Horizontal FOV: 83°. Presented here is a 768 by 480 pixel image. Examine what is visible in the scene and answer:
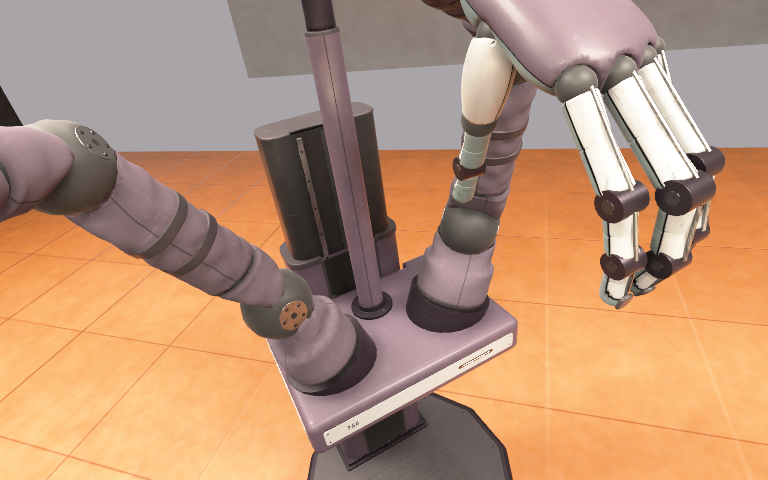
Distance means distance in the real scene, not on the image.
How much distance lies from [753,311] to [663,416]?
79.1 cm

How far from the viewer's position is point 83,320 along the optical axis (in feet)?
8.161

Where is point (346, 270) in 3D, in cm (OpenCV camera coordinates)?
(-8.3, 6.8, 97.4)

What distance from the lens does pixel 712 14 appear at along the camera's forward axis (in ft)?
18.533

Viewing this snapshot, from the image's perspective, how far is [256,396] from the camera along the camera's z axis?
6.173 ft

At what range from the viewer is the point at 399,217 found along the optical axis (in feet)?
9.950

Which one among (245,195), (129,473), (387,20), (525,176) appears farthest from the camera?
(387,20)

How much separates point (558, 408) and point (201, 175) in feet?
12.169

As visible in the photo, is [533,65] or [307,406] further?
[307,406]

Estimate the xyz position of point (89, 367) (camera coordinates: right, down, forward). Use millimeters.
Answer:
(-1454, 630, 2159)

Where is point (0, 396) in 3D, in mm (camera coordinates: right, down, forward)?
(-1814, 740, 2068)

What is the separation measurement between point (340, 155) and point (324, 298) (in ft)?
0.836

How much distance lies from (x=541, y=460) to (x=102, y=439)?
1721 mm

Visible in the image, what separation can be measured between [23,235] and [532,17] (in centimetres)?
448.6

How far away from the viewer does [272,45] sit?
7.595 metres

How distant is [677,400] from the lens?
162.5 centimetres

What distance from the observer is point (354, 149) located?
0.738m

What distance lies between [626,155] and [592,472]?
2711 millimetres

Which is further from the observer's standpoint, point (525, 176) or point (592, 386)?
point (525, 176)

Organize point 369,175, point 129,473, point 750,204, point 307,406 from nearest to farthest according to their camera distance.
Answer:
point 307,406 < point 369,175 < point 129,473 < point 750,204

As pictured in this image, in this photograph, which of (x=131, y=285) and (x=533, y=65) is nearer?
(x=533, y=65)

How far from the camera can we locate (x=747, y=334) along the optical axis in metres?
1.837

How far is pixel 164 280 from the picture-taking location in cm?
273.1
